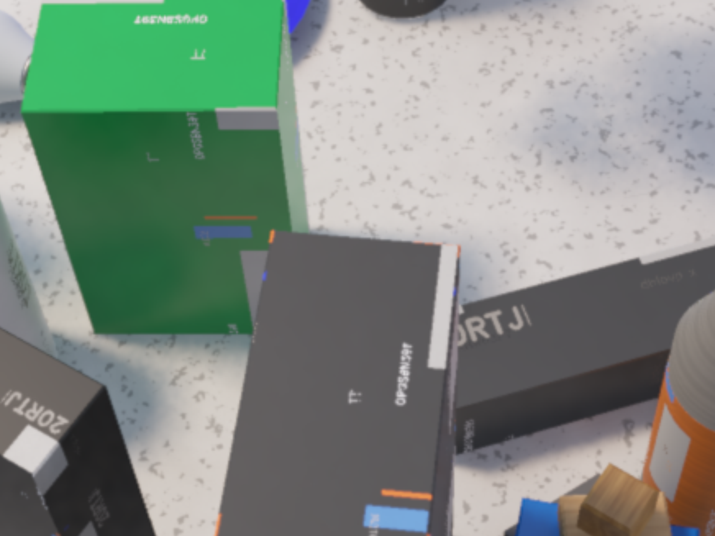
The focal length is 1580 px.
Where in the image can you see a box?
(168, 153)

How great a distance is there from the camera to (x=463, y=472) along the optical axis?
681 millimetres

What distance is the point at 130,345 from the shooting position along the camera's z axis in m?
0.72

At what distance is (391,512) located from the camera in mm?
438

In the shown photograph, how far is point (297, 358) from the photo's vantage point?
1.533 ft

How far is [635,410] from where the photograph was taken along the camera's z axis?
69.5cm

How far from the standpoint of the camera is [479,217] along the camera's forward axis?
758 millimetres

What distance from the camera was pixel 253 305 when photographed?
0.70m

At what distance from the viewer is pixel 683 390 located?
57.4cm
